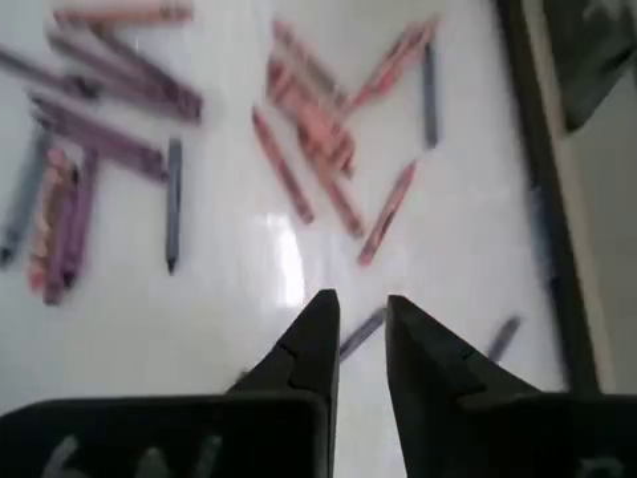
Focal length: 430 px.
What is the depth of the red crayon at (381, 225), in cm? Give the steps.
Physical size ~ 9.6 cm
Edge pixels: (362, 265), (414, 160)
Size in the image = sqrt((414 - 362)**2 + (265 - 160)**2) = 117 px
Depth = focal length * physical size / size in the image = 430 * 9.6 / 117 = 35.3 cm
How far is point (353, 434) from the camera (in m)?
0.304
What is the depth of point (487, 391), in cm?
6.1
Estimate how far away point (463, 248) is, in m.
0.346
